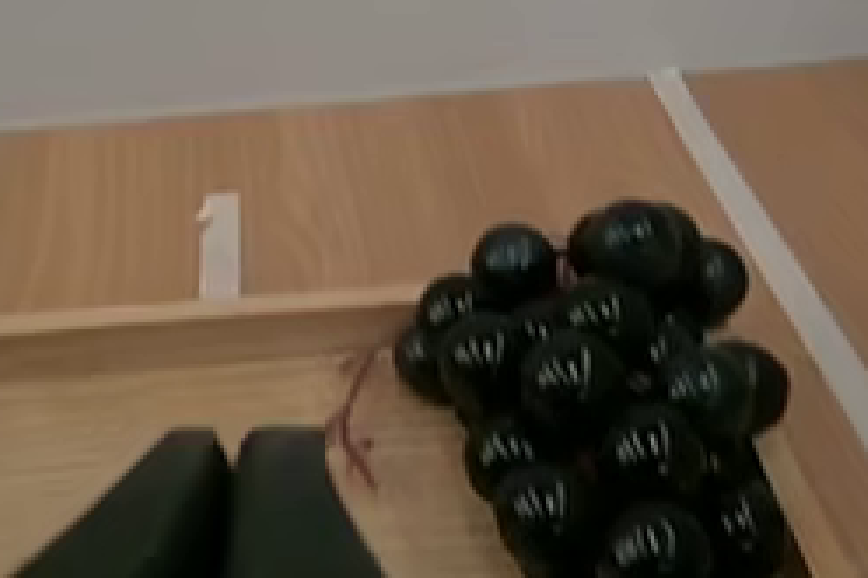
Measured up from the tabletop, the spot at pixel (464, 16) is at 5 cm.
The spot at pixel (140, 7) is 6 cm above the tabletop.
